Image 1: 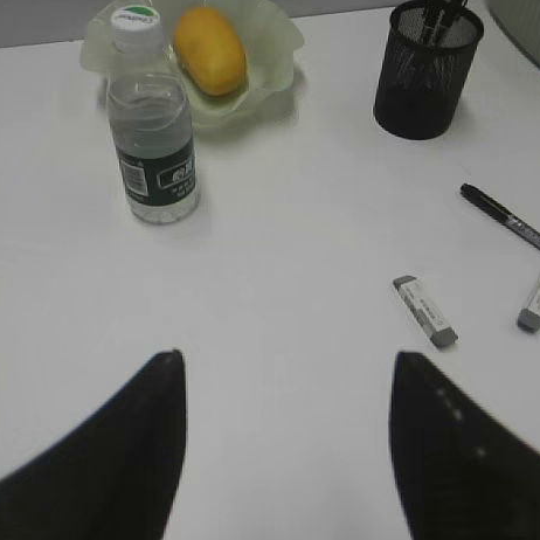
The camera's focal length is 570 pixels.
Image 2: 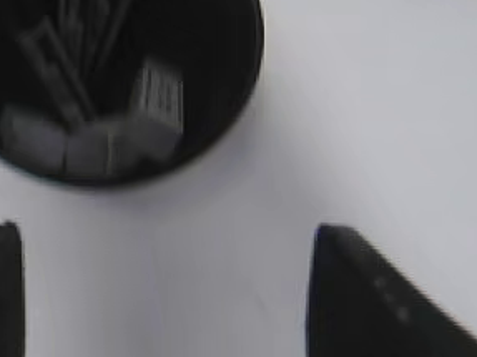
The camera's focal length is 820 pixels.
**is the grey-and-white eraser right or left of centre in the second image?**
Left

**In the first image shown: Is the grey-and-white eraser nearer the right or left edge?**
Right

